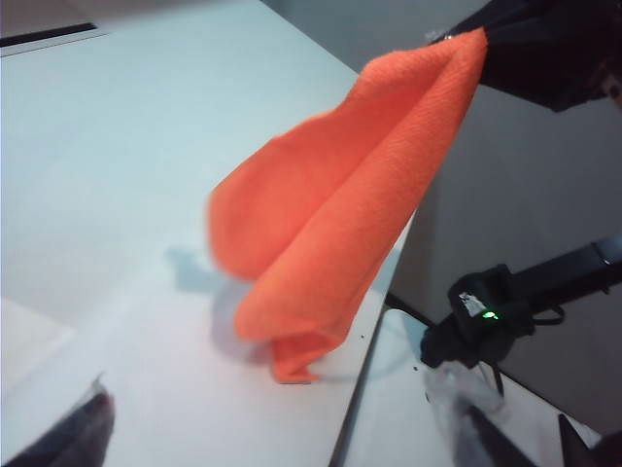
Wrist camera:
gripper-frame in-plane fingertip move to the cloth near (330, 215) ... 1.5 cm to the right, 4.0 cm down.
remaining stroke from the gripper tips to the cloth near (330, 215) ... 17.4 cm.
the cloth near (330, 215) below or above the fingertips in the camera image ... Above.
